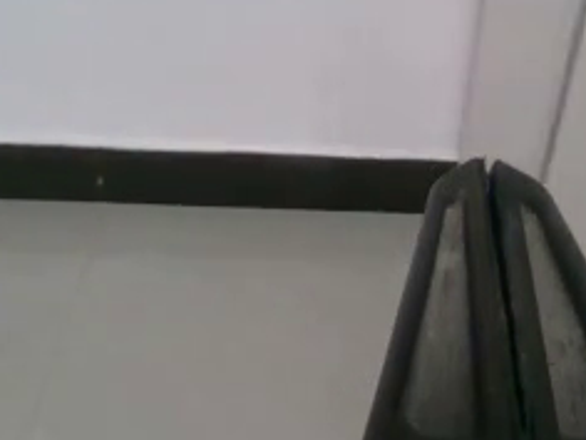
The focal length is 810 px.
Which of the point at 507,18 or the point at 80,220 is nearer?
the point at 507,18

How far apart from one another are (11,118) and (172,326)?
0.706ft

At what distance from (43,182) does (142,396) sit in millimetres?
217

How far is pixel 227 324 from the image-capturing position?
2.128 ft

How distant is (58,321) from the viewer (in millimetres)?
656

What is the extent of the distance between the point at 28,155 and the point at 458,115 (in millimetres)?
356

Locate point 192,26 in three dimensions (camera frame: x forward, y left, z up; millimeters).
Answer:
(633, 73, 147)

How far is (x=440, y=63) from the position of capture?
2.087 ft

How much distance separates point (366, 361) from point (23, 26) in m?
0.360

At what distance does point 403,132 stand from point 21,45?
30.4 centimetres

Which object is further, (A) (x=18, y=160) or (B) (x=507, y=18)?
(A) (x=18, y=160)

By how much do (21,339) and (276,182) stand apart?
0.765 feet

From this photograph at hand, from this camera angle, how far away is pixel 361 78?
0.650m

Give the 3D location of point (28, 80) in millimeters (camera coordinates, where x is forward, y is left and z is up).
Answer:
(672, 202, 109)

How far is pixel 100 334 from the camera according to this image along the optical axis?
2.123 ft

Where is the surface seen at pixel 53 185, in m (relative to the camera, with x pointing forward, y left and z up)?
(0.719, 0.196, 0.029)

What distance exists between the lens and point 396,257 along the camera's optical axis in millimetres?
682

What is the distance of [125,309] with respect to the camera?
66.3 centimetres

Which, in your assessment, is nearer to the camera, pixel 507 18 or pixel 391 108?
pixel 507 18

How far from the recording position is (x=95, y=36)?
64.5cm

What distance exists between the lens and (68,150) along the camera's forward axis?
2.304 feet
